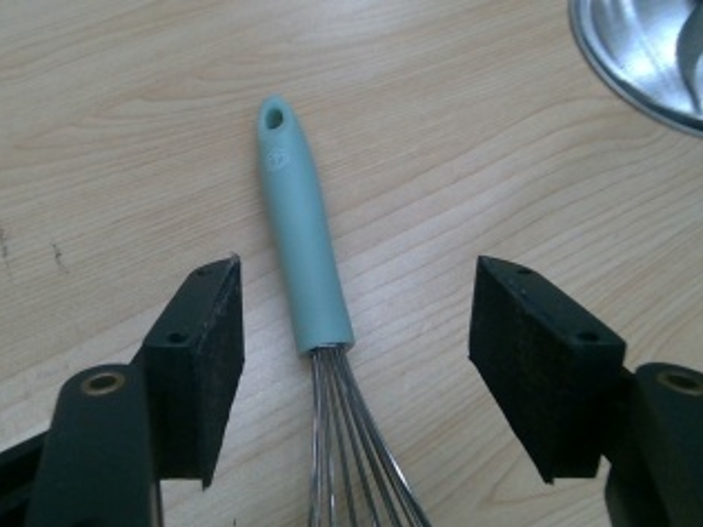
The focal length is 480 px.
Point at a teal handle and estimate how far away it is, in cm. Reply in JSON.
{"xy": [285, 161], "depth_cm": 19.9}
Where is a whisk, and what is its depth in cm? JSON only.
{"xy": [363, 501], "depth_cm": 17.5}
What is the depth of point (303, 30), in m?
0.258
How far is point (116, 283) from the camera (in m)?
0.205
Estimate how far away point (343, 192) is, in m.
0.225
